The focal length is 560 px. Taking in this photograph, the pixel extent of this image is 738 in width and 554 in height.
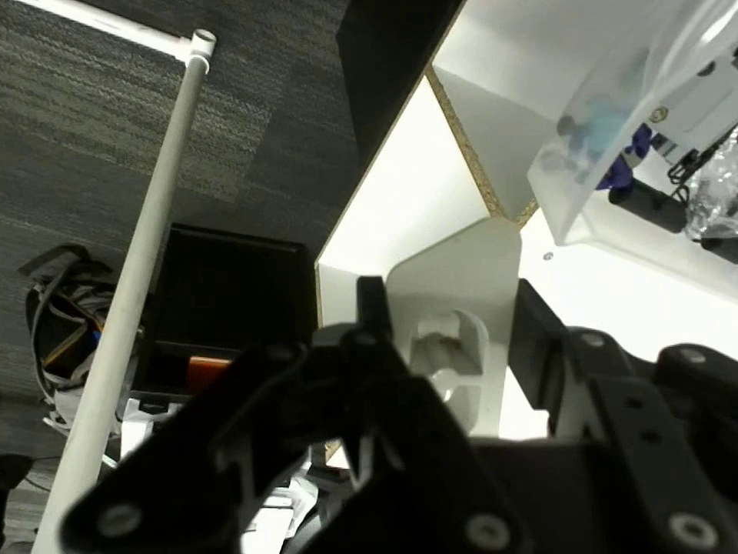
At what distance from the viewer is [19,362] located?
1.560m

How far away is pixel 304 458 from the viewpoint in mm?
121

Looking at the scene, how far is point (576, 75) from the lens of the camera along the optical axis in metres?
0.630

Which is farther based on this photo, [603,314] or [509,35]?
[509,35]

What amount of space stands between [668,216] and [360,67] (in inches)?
27.29

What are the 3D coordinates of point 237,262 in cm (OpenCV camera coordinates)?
(-30.0, -3.2, 127.4)

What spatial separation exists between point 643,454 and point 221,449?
2.51 inches

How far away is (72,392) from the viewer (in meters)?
1.181

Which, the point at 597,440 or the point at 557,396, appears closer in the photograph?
the point at 597,440

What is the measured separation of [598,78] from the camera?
0.642 ft

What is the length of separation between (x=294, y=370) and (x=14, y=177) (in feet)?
4.326

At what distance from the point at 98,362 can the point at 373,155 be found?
15.02 inches

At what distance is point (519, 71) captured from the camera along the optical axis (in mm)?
620

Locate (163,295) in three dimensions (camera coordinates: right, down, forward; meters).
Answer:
(-0.417, 0.037, 1.125)

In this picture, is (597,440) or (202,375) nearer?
(597,440)

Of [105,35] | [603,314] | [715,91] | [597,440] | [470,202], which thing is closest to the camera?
[597,440]

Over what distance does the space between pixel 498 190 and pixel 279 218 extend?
0.949 metres

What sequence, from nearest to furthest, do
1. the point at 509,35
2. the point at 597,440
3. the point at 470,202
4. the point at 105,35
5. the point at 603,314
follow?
1. the point at 597,440
2. the point at 603,314
3. the point at 509,35
4. the point at 470,202
5. the point at 105,35

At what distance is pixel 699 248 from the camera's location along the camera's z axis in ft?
0.775

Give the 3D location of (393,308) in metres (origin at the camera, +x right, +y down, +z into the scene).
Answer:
(0.007, 0.009, 0.156)

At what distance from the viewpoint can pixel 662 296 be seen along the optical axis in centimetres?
44.0

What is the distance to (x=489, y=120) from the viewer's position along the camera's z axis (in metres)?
0.550

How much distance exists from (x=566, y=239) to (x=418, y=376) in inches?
4.42
